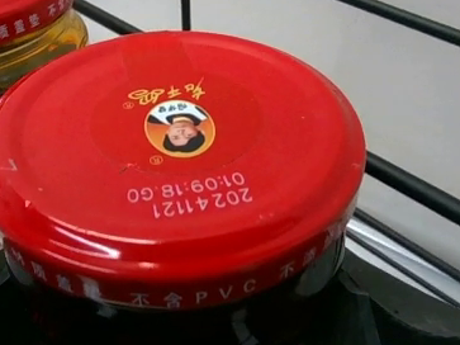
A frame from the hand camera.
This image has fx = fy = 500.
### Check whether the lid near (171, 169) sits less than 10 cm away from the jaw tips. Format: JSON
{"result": true}

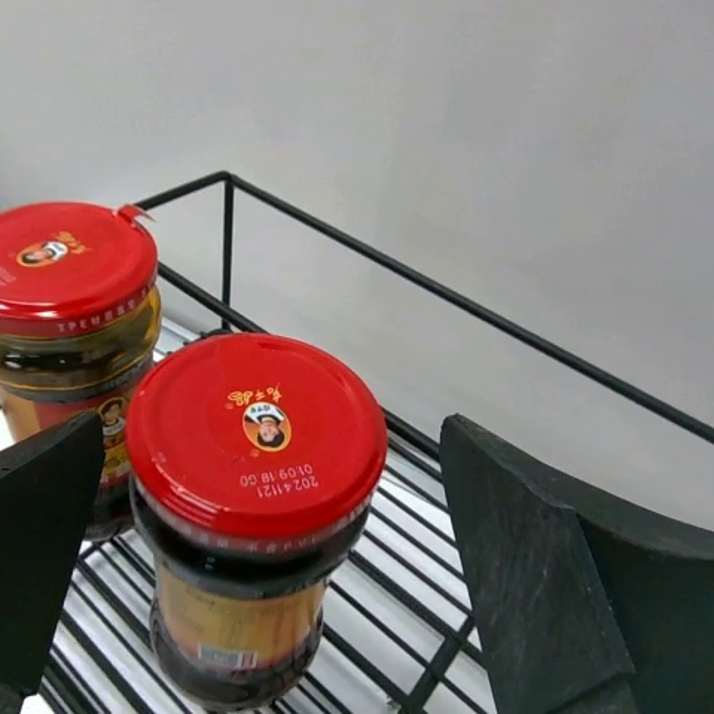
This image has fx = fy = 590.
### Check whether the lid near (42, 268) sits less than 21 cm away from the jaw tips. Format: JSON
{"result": true}

